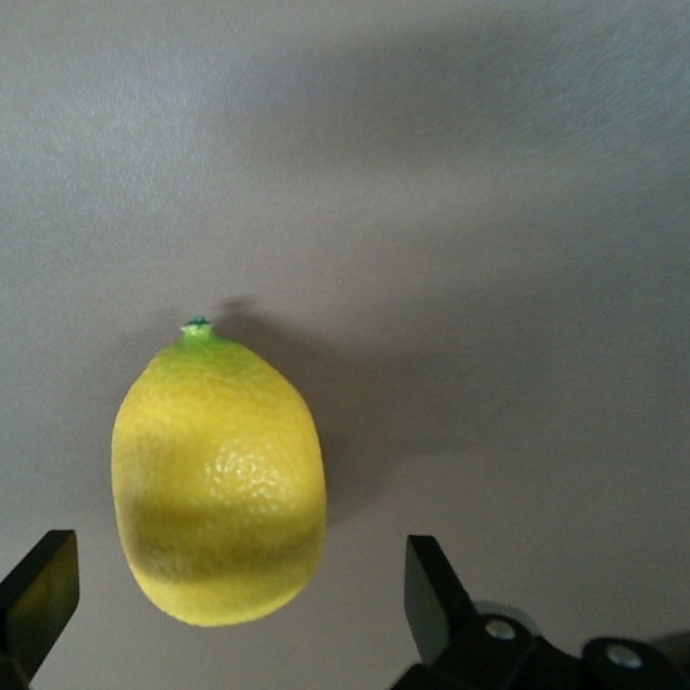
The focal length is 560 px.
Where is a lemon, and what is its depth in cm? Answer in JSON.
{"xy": [217, 452], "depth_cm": 13.8}
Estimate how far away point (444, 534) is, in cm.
20.4
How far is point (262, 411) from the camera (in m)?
0.144
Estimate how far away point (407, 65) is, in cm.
15.1
